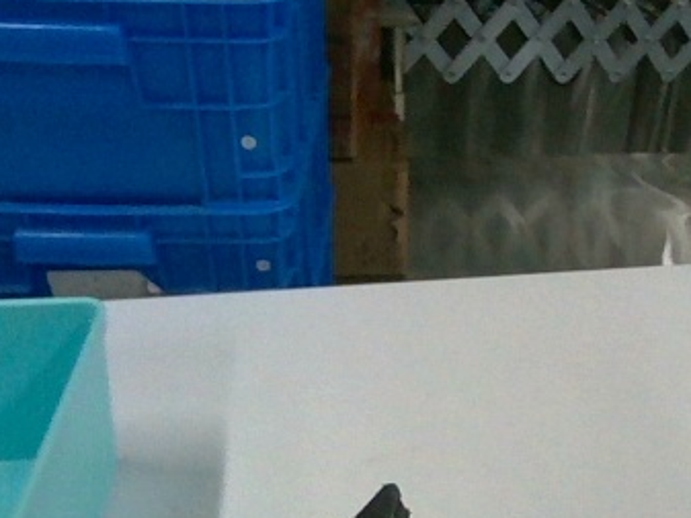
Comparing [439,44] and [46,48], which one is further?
[439,44]

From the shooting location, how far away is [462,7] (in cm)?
152.3

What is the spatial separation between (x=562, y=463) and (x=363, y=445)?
0.12m

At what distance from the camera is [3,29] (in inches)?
23.46

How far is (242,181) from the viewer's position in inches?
26.00

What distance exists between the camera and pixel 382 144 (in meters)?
1.18

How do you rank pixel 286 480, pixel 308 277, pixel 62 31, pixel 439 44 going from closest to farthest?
pixel 286 480
pixel 62 31
pixel 308 277
pixel 439 44

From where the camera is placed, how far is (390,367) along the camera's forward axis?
54.4cm

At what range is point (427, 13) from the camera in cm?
155.1

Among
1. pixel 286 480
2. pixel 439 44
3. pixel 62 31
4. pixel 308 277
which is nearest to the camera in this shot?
pixel 286 480

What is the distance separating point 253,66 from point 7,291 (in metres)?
0.28

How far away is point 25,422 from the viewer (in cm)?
45.7

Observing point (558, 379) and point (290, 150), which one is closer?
point (558, 379)

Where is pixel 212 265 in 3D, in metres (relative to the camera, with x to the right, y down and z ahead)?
(-0.106, 0.006, 0.689)

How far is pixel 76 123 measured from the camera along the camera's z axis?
641mm

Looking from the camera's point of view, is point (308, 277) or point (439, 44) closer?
point (308, 277)

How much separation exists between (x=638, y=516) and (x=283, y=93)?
409mm

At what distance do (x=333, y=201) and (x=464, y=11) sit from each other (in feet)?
2.00

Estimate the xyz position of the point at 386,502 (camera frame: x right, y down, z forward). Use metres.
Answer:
(0.005, 0.029, 0.095)

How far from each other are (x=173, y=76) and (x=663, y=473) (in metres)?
0.43

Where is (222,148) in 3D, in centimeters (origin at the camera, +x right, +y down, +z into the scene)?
(-9.1, -8.3, 64.9)

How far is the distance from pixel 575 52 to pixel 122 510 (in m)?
1.35

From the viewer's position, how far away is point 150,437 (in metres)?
0.49
